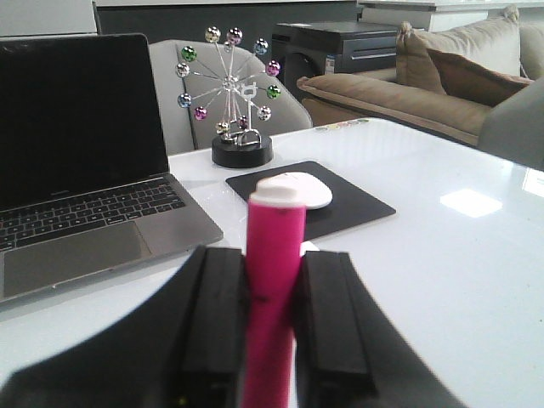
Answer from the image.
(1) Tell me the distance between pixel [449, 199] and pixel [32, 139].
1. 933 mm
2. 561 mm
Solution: 2
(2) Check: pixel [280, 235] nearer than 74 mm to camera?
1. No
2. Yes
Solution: 1
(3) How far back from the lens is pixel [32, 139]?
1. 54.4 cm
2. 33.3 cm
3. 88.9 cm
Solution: 1
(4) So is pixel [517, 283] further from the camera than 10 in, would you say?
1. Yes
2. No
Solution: 1
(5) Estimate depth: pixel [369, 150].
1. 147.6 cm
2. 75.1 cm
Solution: 2
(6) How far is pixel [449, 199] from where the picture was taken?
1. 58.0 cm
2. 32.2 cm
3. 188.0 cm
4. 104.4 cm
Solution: 1
